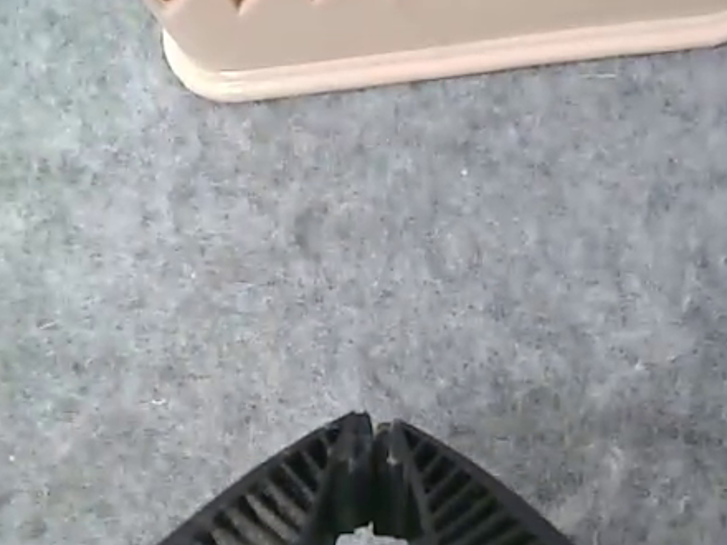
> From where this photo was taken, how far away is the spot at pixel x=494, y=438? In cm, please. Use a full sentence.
From where the picture was taken, the spot at pixel x=494, y=438 is about 15.2 centimetres away.
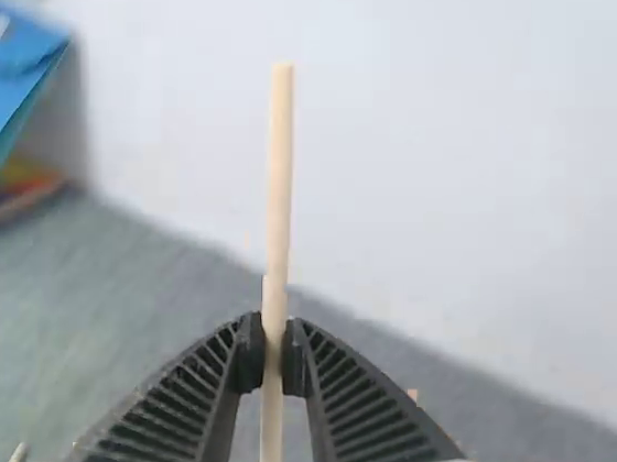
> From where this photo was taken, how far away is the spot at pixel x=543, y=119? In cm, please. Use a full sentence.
From where the picture was taken, the spot at pixel x=543, y=119 is about 36.2 centimetres away.
